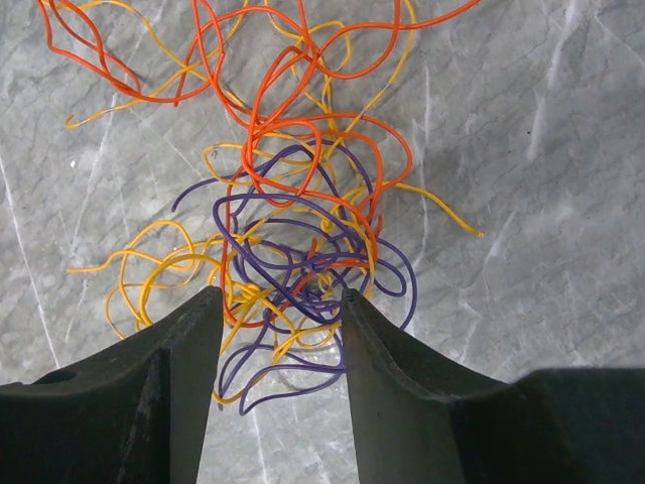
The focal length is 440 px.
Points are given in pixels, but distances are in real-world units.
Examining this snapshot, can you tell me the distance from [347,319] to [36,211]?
8.25 inches

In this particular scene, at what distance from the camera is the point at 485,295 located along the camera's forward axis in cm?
20.2

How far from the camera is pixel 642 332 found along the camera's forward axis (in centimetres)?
19.3

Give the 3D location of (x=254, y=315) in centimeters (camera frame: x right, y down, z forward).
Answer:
(-3.5, 3.8, 22.4)

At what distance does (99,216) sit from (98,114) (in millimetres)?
54

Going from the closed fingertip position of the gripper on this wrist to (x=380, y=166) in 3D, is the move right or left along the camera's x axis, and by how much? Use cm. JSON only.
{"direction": "right", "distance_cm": 4.0}

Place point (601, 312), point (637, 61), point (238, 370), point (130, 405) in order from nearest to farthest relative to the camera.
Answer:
point (130, 405) → point (637, 61) → point (601, 312) → point (238, 370)

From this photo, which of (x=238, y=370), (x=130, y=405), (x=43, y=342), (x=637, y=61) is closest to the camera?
(x=130, y=405)

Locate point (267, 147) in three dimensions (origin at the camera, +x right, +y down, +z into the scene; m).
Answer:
(-0.026, -0.045, 0.206)

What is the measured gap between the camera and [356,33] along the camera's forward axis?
0.19m

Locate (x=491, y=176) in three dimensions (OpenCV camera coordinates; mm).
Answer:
(72, -28, 190)

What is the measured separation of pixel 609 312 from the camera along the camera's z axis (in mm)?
194

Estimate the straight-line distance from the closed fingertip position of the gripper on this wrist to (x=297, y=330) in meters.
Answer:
0.07

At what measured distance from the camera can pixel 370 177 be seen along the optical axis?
20.0cm

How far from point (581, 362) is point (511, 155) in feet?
0.32

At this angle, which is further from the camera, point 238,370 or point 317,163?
point 238,370

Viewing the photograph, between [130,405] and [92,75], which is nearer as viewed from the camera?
[130,405]

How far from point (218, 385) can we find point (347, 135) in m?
0.15

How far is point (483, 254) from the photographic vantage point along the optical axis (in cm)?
19.8

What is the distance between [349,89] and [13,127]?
18.6 centimetres

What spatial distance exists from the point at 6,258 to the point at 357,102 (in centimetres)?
22.6

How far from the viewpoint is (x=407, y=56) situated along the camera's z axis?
7.30 inches

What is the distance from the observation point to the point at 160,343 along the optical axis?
9.1 cm

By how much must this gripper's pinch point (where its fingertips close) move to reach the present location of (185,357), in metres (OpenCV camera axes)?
(-0.016, 0.008, -0.052)

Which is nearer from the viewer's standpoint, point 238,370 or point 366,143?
point 366,143

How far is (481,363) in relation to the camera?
21.0 cm

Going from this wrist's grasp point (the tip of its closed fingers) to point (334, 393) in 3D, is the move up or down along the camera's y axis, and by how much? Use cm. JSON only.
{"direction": "down", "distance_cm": 6.1}
